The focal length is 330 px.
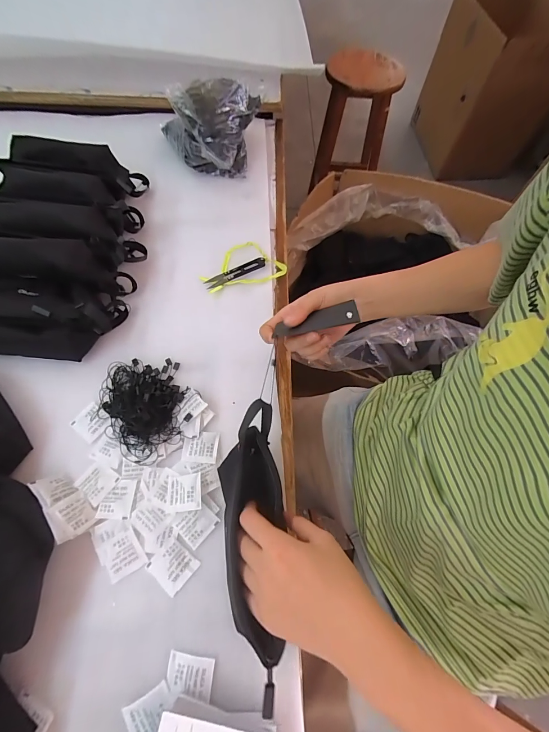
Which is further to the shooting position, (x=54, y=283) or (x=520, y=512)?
(x=54, y=283)

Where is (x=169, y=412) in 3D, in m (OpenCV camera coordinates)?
(-0.130, 0.058, 0.403)

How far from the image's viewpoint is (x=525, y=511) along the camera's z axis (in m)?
0.229

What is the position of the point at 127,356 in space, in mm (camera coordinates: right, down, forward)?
(-201, -13, 445)

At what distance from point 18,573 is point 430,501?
0.395 m

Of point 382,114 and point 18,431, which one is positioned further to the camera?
point 382,114

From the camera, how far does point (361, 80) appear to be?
1.142 meters

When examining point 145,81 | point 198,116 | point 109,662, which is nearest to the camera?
point 109,662

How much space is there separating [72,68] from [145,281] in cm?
55.7

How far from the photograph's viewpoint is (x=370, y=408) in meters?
0.471

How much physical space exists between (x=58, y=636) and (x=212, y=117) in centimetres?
72.5

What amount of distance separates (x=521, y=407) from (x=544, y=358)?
0.129ft

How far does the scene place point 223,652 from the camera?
31.2 centimetres

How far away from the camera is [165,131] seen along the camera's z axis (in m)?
0.636

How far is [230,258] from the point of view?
527mm

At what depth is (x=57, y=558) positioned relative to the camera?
341 mm

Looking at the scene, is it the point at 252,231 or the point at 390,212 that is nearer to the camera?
the point at 252,231

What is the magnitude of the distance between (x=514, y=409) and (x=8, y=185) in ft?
2.267

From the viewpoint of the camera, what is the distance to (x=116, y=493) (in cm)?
37.3

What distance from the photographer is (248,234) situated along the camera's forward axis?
556mm

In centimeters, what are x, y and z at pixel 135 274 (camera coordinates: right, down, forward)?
(-21.7, -14.3, 50.8)

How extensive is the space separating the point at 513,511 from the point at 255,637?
22.2 cm

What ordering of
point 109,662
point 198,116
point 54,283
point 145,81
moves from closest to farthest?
1. point 109,662
2. point 54,283
3. point 198,116
4. point 145,81
